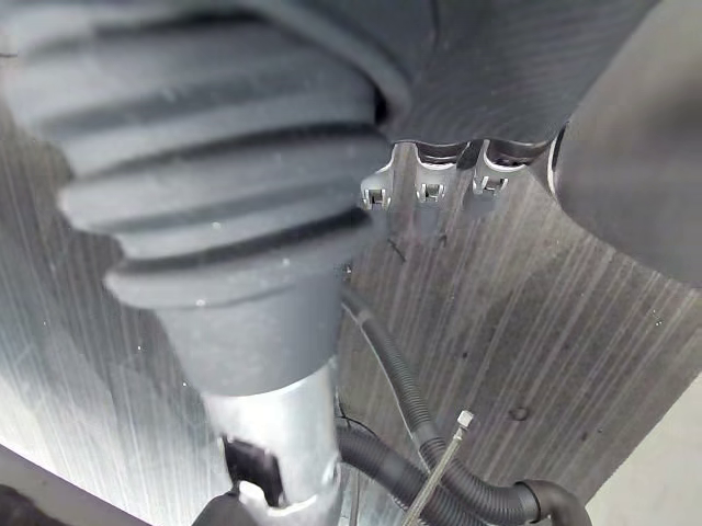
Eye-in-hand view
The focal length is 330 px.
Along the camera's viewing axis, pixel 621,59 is 96 mm out.
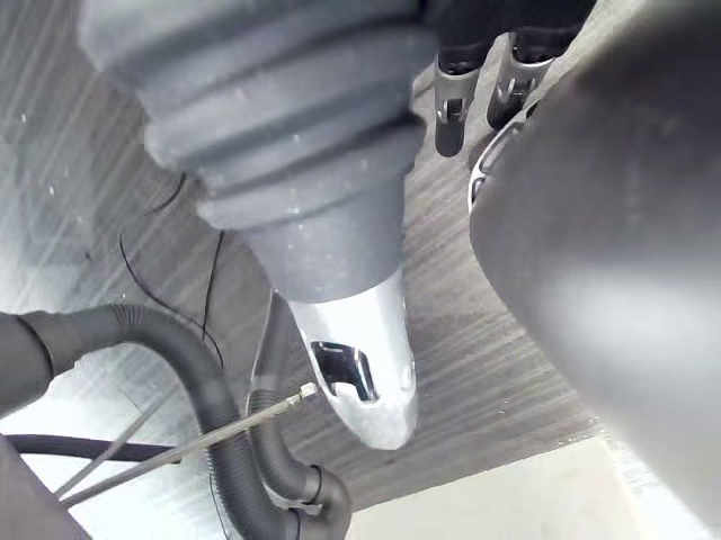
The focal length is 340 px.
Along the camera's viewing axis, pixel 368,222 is 71 mm out.
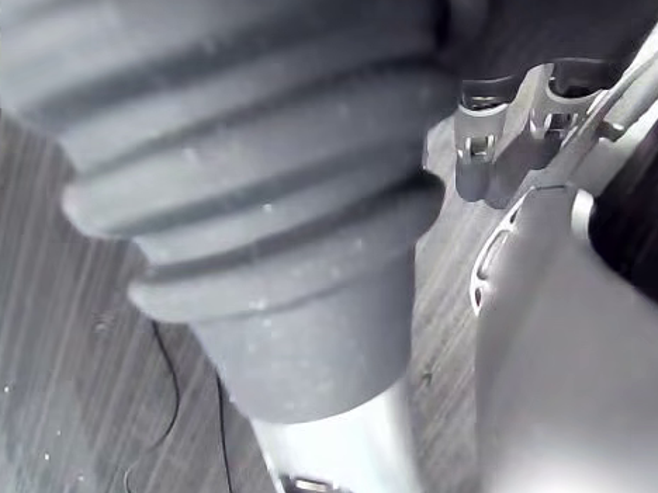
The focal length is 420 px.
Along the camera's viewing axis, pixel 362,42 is 58 mm out.
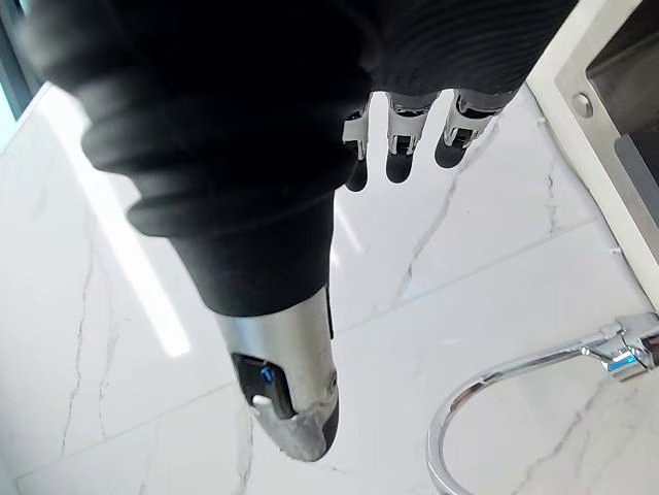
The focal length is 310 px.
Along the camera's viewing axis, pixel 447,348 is 412 mm out.
